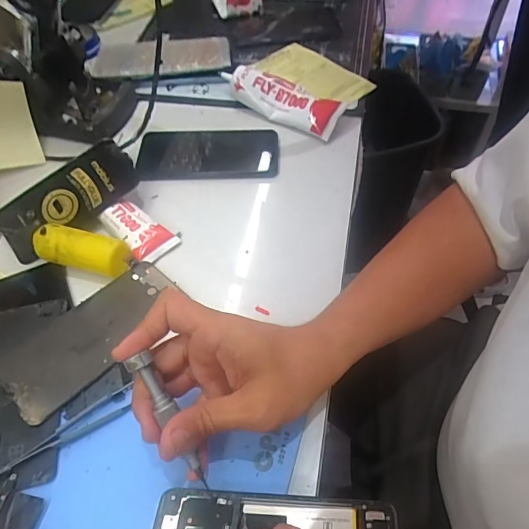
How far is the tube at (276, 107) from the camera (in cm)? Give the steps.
Opposite edges: (221, 74), (337, 122)
Actual size ~ 15.5 cm
Apparent size = sqrt((337 - 221)**2 + (122 - 74)**2) = 126 px
Focal length ~ 420 px
Depth = focal length * actual size / apparent size = 420 * 15.5 / 126 = 51.7 cm
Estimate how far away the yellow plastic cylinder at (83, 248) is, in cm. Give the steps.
Opposite edges: (32, 237), (132, 262)
Actual size ~ 9.6 cm
Apparent size = sqrt((132 - 32)**2 + (262 - 237)**2) = 103 px
Depth = focal length * actual size / apparent size = 420 * 9.6 / 103 = 39.1 cm
